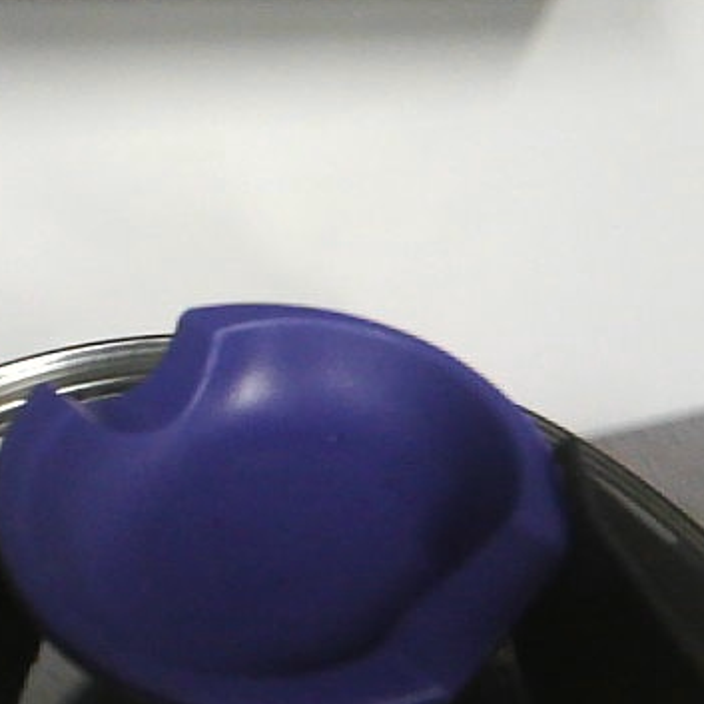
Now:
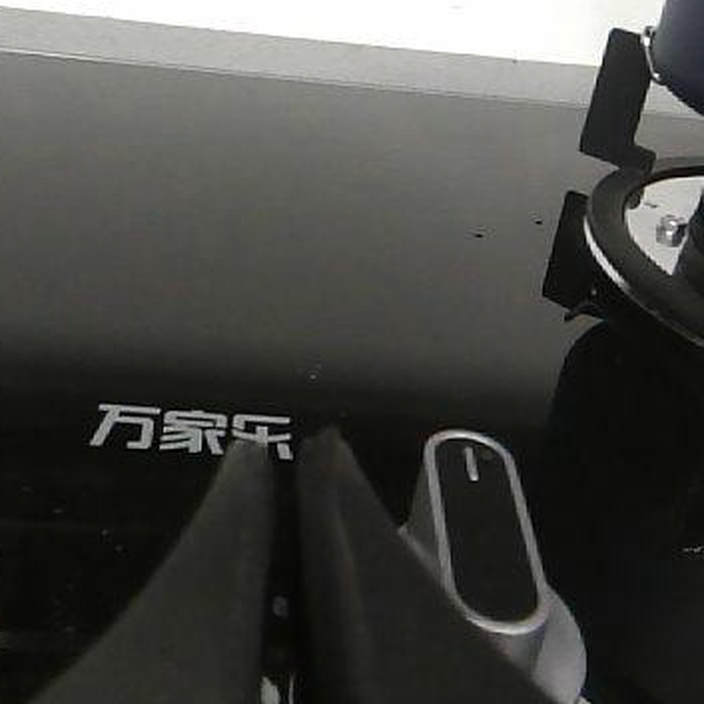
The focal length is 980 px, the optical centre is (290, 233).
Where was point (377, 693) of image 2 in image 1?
on the gripper
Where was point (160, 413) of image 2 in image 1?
out of view
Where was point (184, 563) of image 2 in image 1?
on the gripper
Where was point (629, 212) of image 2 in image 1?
out of view
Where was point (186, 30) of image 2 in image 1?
out of view
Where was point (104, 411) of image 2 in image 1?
out of view
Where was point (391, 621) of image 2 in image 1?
on the gripper
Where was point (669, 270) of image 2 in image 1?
out of view
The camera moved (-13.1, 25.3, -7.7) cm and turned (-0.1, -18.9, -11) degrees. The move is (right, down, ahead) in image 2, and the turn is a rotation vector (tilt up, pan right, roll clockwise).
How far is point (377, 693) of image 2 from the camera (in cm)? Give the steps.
In image 1: it moves with the camera, so can't triangulate
Depth by eye ≈ 6.8 cm
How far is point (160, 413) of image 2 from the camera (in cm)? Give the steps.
In image 1: out of view, so can't triangulate
Depth by eye ≈ 24.3 cm
